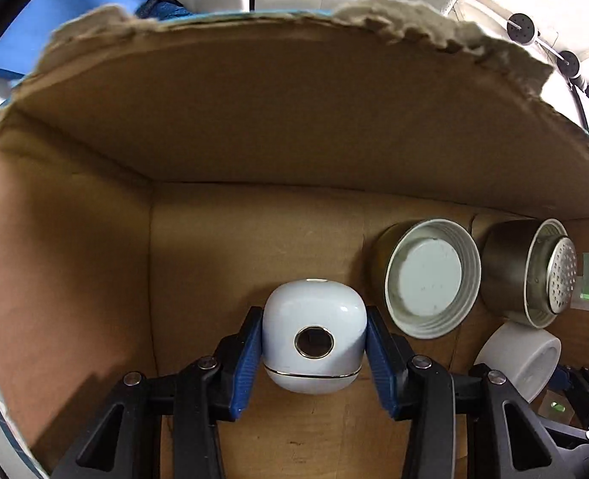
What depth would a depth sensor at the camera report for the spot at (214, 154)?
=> 90 millimeters
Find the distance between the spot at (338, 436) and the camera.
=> 139 millimeters
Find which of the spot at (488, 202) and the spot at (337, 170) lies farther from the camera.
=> the spot at (488, 202)
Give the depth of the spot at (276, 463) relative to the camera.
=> 135 millimeters
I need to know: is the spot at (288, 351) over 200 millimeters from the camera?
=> no
